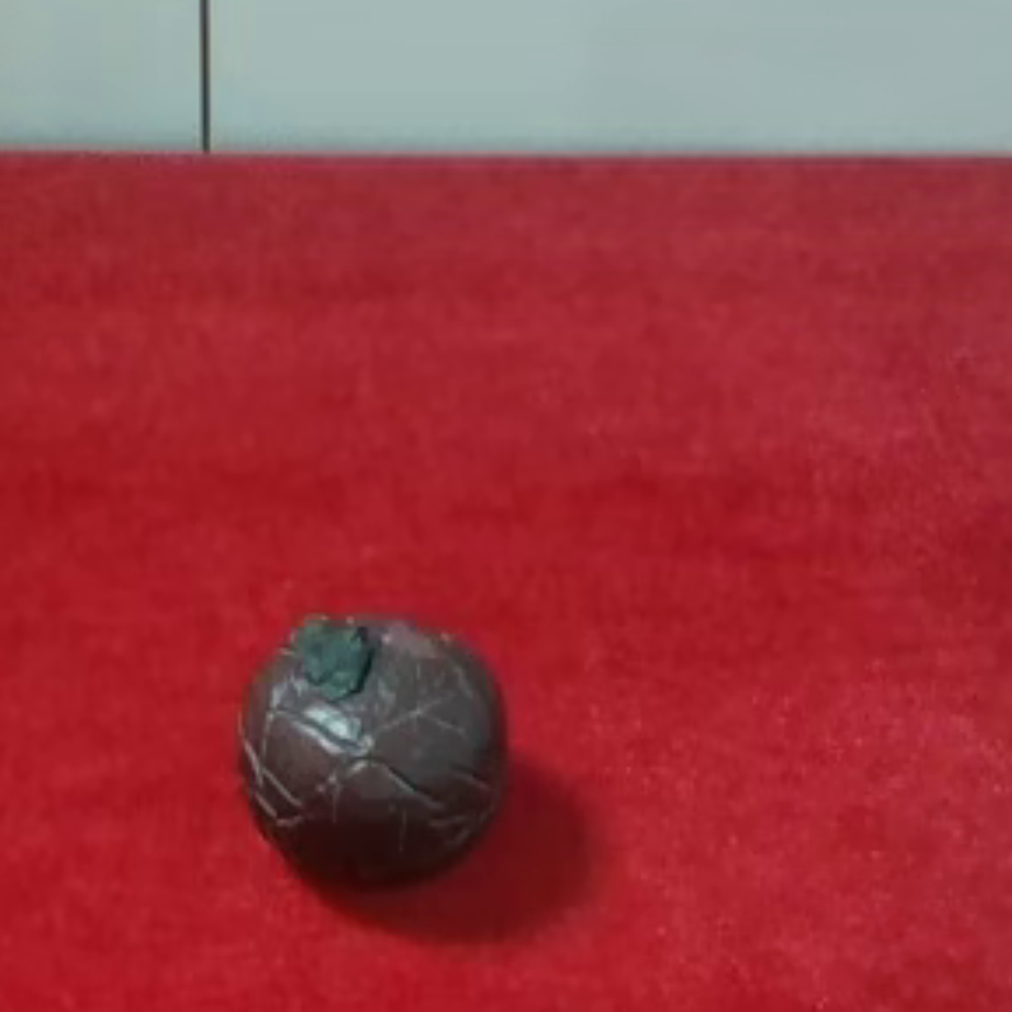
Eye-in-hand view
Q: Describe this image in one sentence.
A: A dark brown ball with creased, shiny skin and a green patch near its top sits on a red cloth-like surface in front of a pale wall or panel.
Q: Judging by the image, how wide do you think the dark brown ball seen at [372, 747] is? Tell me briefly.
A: In reality, the dark brown ball seen at [372, 747] is 6cm wide.
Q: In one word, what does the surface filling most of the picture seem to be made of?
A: Fabric
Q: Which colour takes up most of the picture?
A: Red
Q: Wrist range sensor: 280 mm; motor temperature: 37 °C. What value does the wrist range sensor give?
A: The wrist range sensor reads 280 mm.
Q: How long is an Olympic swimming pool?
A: An Olympic swimming pool is 50 metres long.
